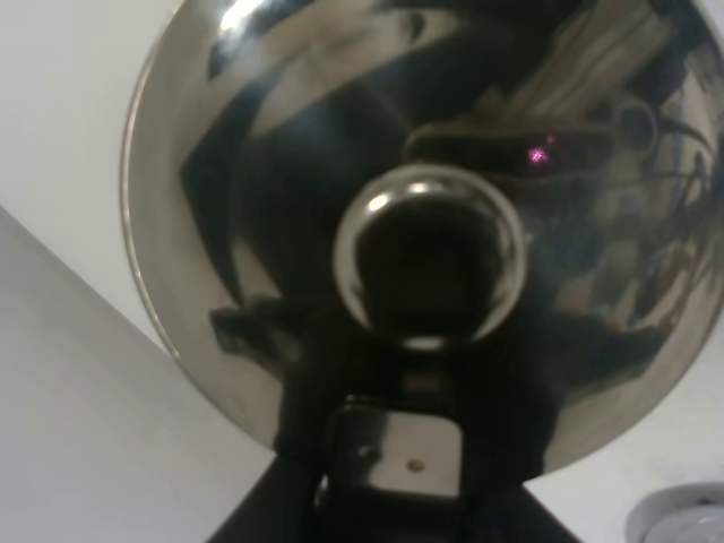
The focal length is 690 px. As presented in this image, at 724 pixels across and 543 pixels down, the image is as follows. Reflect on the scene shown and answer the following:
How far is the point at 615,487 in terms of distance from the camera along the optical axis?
283 millimetres

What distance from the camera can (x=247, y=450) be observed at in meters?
0.445

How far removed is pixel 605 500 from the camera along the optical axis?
11.53 inches

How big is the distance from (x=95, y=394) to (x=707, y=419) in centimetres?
32.3

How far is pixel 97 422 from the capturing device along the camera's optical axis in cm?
40.3

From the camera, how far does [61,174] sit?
0.323 m

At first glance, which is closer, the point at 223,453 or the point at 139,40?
the point at 139,40

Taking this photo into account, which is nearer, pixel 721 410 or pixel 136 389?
pixel 721 410

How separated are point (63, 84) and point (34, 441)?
0.208 meters

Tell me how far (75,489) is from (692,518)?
0.311 m

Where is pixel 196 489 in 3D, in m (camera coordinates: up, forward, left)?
(-0.133, 0.420, 0.100)

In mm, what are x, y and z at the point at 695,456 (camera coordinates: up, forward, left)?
(-67, 250, -120)

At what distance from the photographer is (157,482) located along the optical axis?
409mm

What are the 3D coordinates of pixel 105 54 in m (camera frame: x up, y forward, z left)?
(0.079, 0.255, 0.094)

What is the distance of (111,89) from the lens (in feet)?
0.876

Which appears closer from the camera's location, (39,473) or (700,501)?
(700,501)

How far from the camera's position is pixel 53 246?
375 millimetres

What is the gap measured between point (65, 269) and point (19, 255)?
26 millimetres

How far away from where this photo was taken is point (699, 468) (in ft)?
0.828

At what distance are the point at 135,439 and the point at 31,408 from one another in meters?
0.060

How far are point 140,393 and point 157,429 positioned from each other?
0.080 feet
